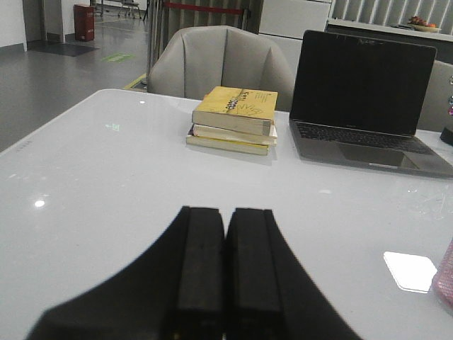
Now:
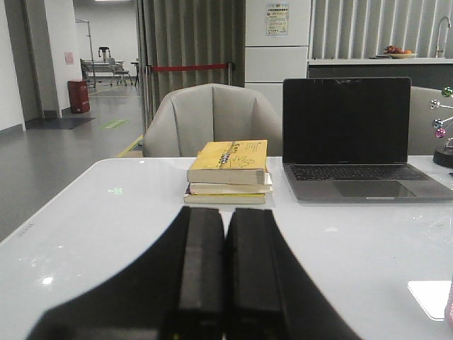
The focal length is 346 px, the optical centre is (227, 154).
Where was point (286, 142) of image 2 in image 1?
[296, 98]
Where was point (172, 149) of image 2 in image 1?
[177, 88]
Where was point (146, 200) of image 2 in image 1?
[147, 135]
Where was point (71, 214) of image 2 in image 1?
[70, 138]
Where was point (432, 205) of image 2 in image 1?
[432, 180]
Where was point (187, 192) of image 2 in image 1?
[190, 133]
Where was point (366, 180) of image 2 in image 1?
[371, 147]
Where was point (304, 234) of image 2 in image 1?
[303, 189]
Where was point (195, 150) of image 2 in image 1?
[200, 93]
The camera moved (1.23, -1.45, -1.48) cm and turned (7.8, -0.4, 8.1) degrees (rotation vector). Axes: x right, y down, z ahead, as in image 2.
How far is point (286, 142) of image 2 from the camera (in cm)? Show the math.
In image 1: (296, 98)
Lens distortion: small
Corrected for the turn = (296, 98) rotated by (-7.8, 0.4, -8.1) degrees = (292, 136)
Shift in x = 292 - 286 = 6 px, too small to triangulate
Depth by eye ≈ 83.3 cm
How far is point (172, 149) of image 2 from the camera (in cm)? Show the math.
In image 1: (177, 88)
Lens distortion: small
Corrected for the turn = (177, 88) rotated by (-7.8, 0.4, -8.1) degrees = (175, 143)
Shift in y = 143 - 149 = -6 px, too small to triangulate
Depth by eye ≈ 113.7 cm
